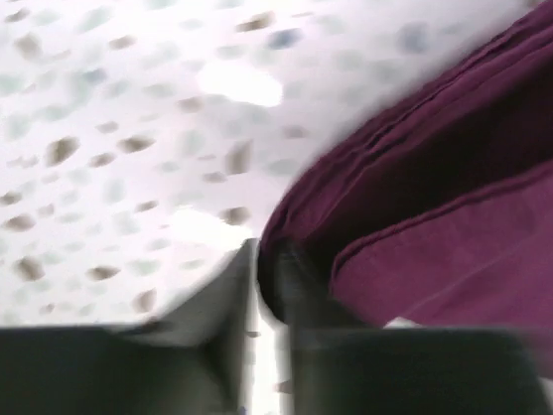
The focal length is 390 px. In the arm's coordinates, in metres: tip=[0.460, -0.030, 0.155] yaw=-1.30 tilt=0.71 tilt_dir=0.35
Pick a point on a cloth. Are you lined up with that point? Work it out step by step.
Cloth: pixel (498, 226)
Spot straight below the gripper: (289, 189)
Offset right in the picture ≈ 0.133 m
Offset up in the picture ≈ -0.015 m
Picture right, in the arm's axes = (cos(yaw), sin(yaw)) = (cos(-1.30), sin(-1.30)) = (0.267, -0.964)
Picture up, in the arm's axes = (-sin(yaw), cos(yaw)) = (0.964, 0.267)
Move = offset right * picture right + offset up * picture up = 0.133 * (0.267, -0.964) + (-0.015) * (0.964, 0.267) = (0.021, -0.132) m
Goal = tip + move = (0.460, -0.030) + (0.021, -0.132) = (0.481, -0.162) m
Length of the move = sqrt(0.021^2 + (-0.132)^2) = 0.134 m
Lined up (within 0.02 m)? 0.134 >= 0.02, so no
